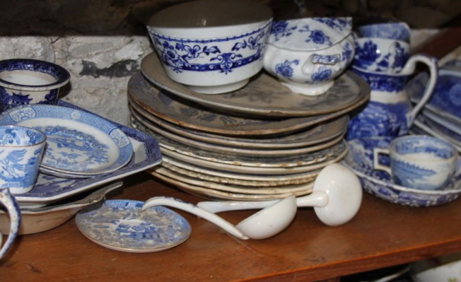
<question>How much jaw opening does the white serving spoon @ (323, 197) require, in mm? Digits only.</question>
<answer>58</answer>
<question>I'm curious how long the stacked dinner plate @ (243, 133) is. Measure in mm. Digits only.</question>
<answer>241</answer>
<question>What is the longest measurement of the white serving spoon @ (323, 197), in mm? Digits only.</question>
<answer>184</answer>
<question>What is the distance between the oval serving platter @ (216, 117) and the white serving spoon @ (323, 197), measured point to point, in mm? Digits only.</question>
<answer>166</answer>
